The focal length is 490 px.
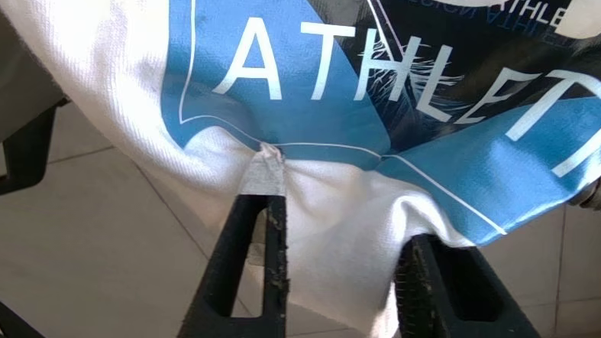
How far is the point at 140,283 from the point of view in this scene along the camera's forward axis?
0.89 metres

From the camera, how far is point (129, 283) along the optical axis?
0.89m

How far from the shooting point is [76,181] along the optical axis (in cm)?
72.2

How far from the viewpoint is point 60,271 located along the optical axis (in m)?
0.88

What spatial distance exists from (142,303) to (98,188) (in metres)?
0.30

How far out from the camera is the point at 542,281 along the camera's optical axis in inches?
33.12

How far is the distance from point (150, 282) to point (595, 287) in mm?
778

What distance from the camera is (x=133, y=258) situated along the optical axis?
84.7 centimetres

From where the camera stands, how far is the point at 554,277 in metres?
0.83

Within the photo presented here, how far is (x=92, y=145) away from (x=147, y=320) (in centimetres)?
44.9

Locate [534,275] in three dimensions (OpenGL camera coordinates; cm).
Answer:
(39.5, -18.1, -83.1)

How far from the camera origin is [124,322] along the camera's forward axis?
986 mm

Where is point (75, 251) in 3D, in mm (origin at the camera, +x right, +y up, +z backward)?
(-387, -141, -834)

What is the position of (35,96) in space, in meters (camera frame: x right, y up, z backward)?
(-0.175, 0.047, -0.325)

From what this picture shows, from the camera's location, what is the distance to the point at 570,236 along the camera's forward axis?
2.457 ft
